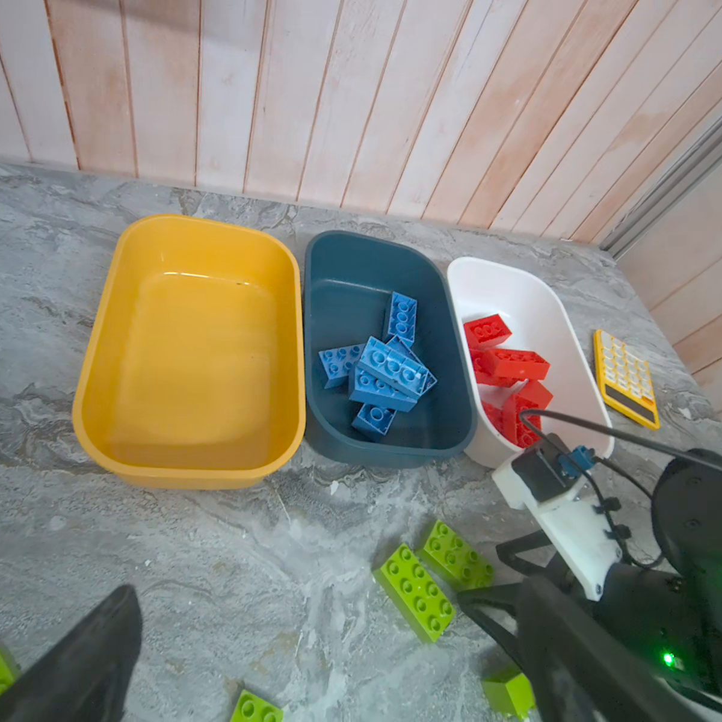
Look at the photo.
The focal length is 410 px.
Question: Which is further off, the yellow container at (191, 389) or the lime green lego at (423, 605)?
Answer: The yellow container, I'd say.

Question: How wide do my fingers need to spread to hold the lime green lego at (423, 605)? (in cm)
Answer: Roughly 3.5 centimetres.

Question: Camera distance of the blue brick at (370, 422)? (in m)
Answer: Close to 0.392 metres.

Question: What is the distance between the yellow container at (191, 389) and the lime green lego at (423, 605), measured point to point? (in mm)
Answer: ~262 millimetres

